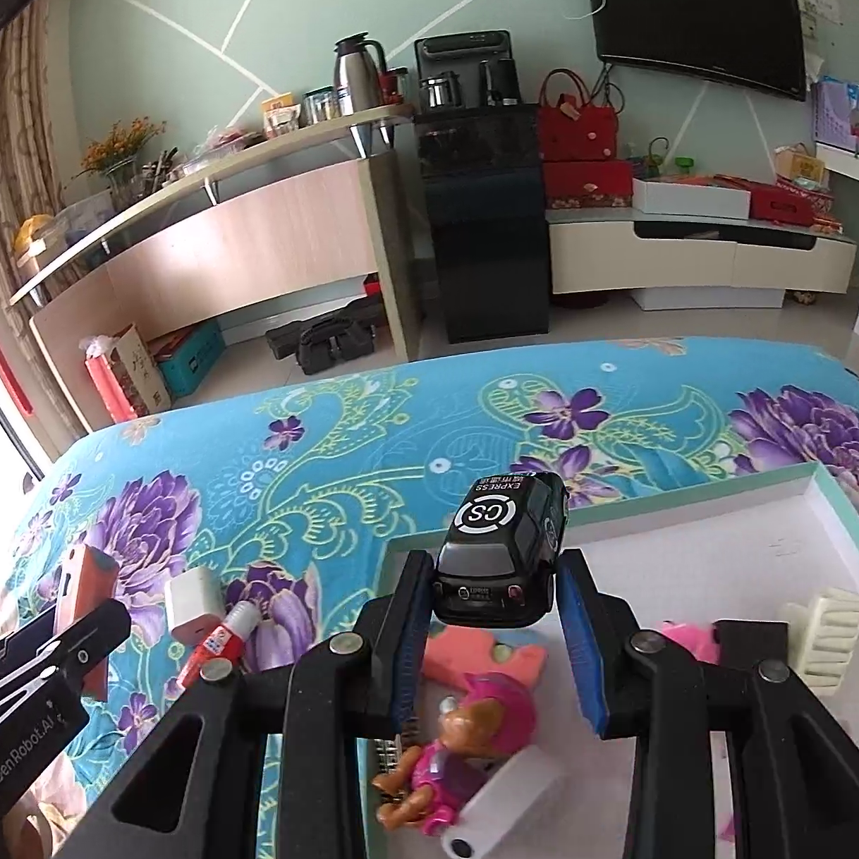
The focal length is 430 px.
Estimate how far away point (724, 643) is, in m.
0.165
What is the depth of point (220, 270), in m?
1.210
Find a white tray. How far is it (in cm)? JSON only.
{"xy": [845, 524], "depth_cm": 20.8}
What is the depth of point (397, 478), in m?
0.314
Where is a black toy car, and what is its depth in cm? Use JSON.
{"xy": [503, 556], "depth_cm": 10.4}
